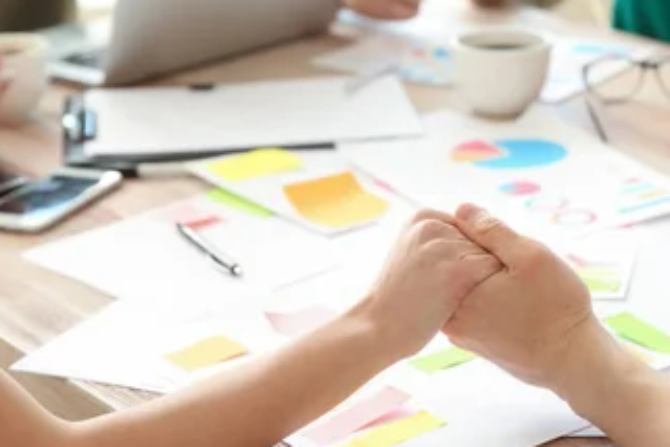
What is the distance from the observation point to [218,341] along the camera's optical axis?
3.53 ft

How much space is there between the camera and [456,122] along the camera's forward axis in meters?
1.49

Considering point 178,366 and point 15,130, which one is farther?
point 15,130

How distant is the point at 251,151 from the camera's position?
4.70 ft

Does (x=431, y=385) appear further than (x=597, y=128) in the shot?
No

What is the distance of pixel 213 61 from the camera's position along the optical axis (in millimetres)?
1695

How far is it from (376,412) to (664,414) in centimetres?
19

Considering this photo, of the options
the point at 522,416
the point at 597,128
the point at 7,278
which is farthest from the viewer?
the point at 597,128

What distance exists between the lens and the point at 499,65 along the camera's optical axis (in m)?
1.46

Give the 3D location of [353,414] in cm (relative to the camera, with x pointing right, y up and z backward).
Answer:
(1, -13, -98)

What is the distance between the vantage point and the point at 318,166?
4.57ft

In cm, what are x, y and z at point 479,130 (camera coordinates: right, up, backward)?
(14, 9, -147)

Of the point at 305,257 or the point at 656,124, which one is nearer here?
the point at 305,257

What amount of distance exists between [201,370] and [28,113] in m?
0.60

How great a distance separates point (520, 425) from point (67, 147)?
2.18 feet

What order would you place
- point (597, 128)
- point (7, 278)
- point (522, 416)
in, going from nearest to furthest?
point (522, 416)
point (7, 278)
point (597, 128)

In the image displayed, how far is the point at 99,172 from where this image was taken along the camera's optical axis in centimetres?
139

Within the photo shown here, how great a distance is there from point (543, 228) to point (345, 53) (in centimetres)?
55

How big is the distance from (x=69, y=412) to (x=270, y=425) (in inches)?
7.2

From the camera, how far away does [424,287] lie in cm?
101

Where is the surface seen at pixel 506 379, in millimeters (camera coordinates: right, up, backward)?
(119, -108, -1017)

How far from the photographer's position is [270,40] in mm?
1746

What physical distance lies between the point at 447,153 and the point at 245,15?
0.39 meters
